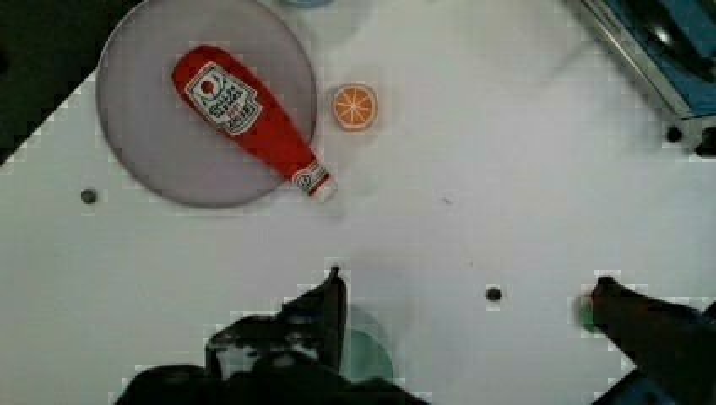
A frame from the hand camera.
**Would you say point (46, 169) sits under 90 centimetres away from the camera?
a. Yes
b. No**
a

**What depth does the camera see point (336, 264) at?
a. 58.2 centimetres
b. 29.0 centimetres**
a

**Measure the straight-line distance from point (488, 262) to point (19, 382).
a. 78.2 centimetres
b. 113.6 centimetres
c. 53.9 centimetres**
c

